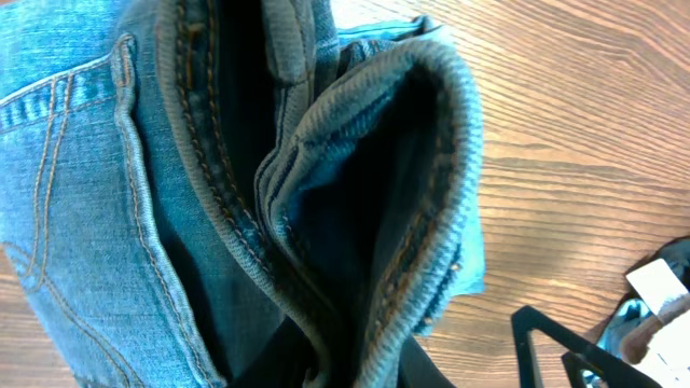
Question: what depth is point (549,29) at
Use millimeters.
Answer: Maybe 262 mm.

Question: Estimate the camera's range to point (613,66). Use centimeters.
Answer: Around 28.6 cm.

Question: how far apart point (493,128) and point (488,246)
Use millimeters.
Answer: ~104 mm

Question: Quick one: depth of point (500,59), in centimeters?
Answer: Approximately 25.9 cm.

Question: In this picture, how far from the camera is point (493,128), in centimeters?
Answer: About 27.6 cm.

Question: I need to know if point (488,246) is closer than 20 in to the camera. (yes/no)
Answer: Yes.

